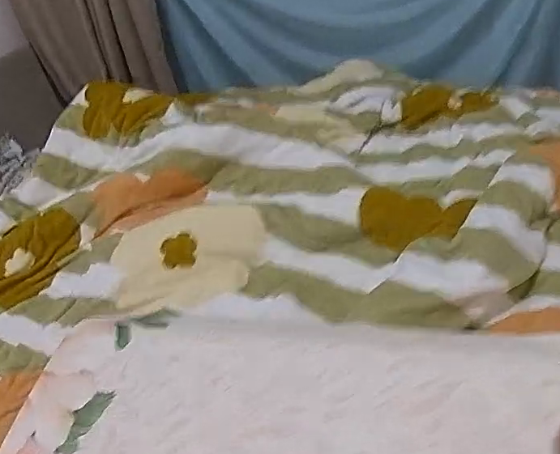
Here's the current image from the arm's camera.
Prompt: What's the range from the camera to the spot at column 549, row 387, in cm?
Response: Roughly 28.6 cm.

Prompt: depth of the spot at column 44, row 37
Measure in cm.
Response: Maybe 147.6 cm.

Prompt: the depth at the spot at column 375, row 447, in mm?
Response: Depth: 287 mm.

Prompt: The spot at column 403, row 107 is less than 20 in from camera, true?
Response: No

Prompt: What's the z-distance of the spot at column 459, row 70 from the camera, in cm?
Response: The depth is 138.9 cm.

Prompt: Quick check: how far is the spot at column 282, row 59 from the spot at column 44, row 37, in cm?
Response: 81.6 cm or so.

